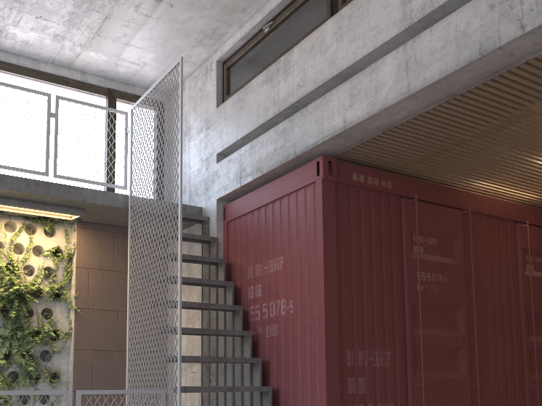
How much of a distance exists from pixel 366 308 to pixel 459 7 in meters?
2.68

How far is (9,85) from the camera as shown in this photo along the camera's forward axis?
23.1ft

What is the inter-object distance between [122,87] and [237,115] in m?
2.19

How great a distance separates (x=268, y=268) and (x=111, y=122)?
3.33 m

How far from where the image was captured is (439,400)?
20.7 ft

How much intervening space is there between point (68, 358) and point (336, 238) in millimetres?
3733

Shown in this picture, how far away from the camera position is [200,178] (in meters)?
8.13

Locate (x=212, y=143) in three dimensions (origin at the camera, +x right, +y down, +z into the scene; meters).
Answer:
(-0.71, -0.71, 7.98)

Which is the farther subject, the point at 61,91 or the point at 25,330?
the point at 61,91

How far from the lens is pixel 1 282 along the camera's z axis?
7.35 meters

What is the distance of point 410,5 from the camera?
17.6 feet

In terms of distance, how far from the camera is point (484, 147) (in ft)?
20.5

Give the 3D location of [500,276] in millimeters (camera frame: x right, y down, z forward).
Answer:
(2656, 844, 7365)

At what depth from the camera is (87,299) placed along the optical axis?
767 centimetres

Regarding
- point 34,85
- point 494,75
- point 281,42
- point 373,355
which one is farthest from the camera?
point 34,85

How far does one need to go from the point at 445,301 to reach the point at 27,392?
4.22 meters

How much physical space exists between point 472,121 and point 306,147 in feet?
4.96

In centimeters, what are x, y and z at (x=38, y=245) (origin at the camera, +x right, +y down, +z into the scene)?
(-283, 52, 773)

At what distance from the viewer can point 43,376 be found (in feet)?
24.0

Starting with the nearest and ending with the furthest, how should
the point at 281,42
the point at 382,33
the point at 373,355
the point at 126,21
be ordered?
the point at 382,33 → the point at 373,355 → the point at 281,42 → the point at 126,21

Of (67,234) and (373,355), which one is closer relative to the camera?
(373,355)

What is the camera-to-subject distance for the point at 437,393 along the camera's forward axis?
20.7 ft

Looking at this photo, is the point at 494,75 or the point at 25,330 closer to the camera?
the point at 494,75
